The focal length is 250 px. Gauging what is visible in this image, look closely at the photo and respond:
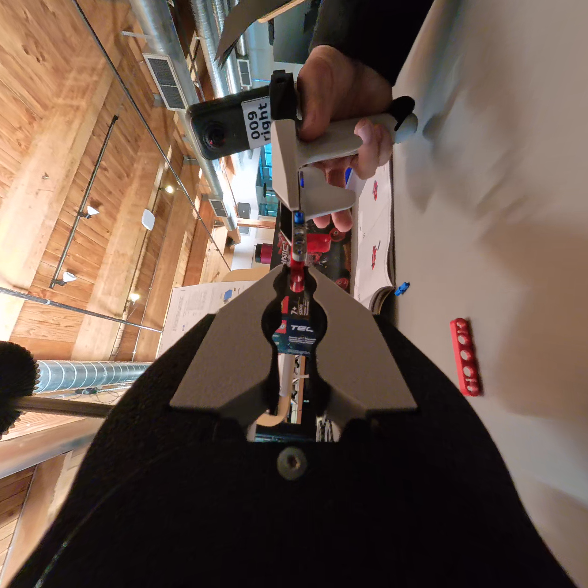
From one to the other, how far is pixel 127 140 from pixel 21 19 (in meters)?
1.429

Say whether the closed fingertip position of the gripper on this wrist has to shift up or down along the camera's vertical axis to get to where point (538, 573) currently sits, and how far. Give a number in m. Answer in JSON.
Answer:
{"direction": "down", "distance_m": 0.060}

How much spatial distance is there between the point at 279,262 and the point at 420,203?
0.870 feet

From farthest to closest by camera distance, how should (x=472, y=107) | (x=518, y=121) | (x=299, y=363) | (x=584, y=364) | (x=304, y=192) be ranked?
(x=299, y=363) → (x=304, y=192) → (x=472, y=107) → (x=518, y=121) → (x=584, y=364)

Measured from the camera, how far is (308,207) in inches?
7.34

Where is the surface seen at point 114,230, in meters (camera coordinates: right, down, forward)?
(-2.542, -0.899, 3.491)

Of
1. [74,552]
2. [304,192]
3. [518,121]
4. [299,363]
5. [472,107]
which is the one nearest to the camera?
[74,552]

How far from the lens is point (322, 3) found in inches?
7.47

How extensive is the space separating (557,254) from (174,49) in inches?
176.83

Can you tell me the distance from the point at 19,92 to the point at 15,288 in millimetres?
1795

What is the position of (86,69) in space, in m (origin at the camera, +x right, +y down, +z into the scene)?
(-2.217, -2.403, 2.639)

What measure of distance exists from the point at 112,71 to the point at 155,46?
62.3 centimetres

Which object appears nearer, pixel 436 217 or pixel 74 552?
pixel 74 552

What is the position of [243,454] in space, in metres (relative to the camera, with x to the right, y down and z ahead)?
(-0.011, 0.033, 0.051)

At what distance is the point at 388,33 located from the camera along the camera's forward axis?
0.606ft

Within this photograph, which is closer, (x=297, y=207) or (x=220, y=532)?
(x=220, y=532)

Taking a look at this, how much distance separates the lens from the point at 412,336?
0.190m

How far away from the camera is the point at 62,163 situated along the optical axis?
233.2cm

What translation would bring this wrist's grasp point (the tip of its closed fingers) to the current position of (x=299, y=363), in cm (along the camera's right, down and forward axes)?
(3.4, 47.9, 148.6)

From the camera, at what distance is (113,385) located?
311.5 centimetres

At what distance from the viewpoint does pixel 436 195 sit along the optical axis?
17.6 cm

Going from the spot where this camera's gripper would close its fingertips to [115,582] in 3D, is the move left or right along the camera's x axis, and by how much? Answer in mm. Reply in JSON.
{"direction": "left", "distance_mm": 27}

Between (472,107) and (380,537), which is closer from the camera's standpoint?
(380,537)

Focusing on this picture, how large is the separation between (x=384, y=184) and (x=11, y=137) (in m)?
3.495

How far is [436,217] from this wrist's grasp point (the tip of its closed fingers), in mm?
109

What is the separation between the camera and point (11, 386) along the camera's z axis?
937 millimetres

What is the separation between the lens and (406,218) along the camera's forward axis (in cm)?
22.4
